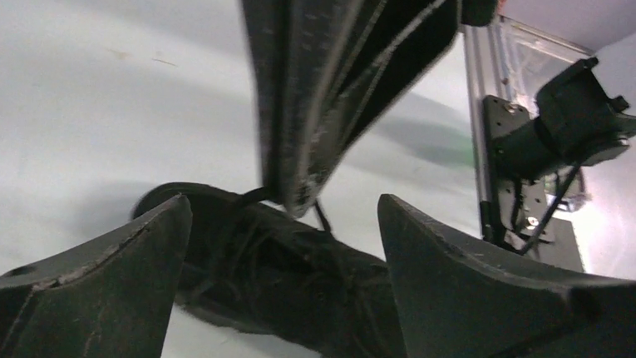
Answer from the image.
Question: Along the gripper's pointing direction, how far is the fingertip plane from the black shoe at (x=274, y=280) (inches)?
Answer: ~0.2 in

